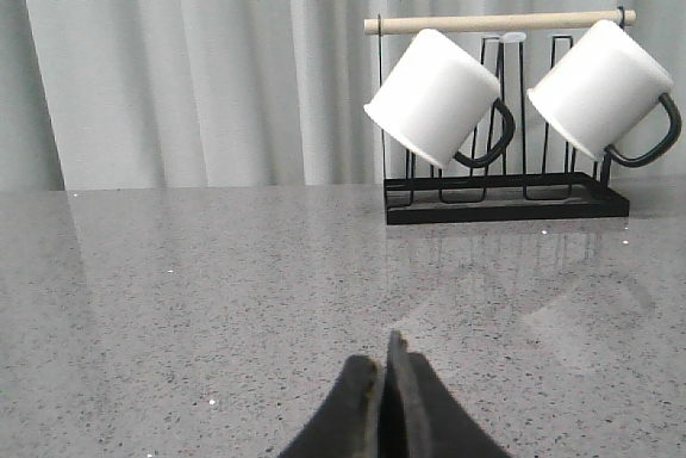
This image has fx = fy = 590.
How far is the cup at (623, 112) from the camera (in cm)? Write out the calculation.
Actual size ≈ 11.6 cm
Edge pixels: (566, 55), (663, 152)
Apparent size = √((663 - 566)² + (152 - 55)²) = 137 px
Distance = focal length × actual size / apparent size = 590 × 11.6 / 137 = 50.0 cm
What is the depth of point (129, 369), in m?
0.320
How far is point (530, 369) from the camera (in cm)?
30.9
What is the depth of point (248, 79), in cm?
67.6
